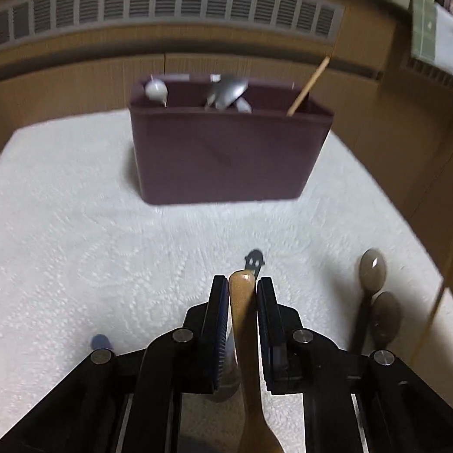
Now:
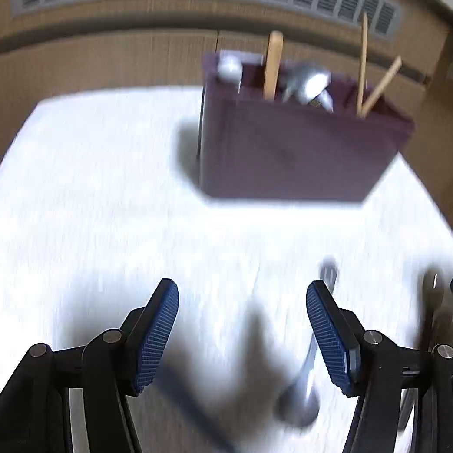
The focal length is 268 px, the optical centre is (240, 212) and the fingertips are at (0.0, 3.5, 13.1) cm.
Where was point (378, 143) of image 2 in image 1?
[300, 137]
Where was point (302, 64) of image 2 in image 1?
[223, 76]
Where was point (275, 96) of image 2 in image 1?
[198, 107]
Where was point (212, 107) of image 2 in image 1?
[138, 123]
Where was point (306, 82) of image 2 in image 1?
[224, 92]
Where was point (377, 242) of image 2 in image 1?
[311, 229]
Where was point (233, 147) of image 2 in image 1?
[164, 157]
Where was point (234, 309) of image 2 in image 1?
[164, 296]
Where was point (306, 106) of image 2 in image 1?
[224, 113]
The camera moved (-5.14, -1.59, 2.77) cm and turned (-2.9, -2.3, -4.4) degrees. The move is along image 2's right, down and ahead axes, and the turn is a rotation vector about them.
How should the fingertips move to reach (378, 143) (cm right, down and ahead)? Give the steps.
In image 1: (300, 137)
Lens distortion: too large to triangulate
Estimated depth ≈ 19.7 cm
Right of the camera ≈ 11.5 cm
Down from the camera ≈ -5.8 cm
Offset = (right, down, depth) - fingertips = (11.5, -5.8, 19.7) - (0.0, 3.5, 13.1) = (11.5, -9.3, 6.6) cm
Is that point where the fingertips would close? no
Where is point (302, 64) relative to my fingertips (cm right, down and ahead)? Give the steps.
In image 1: (223, 76)
Lens distortion: too large to triangulate
Estimated depth ≈ 21.1 cm
Right of the camera ≈ 5.6 cm
Down from the camera ≈ -13.4 cm
Offset = (right, down, depth) - fingertips = (5.6, -13.4, 21.1) - (0.0, 3.5, 13.1) = (5.6, -16.9, 8.0) cm
Is that point where the fingertips would close? no
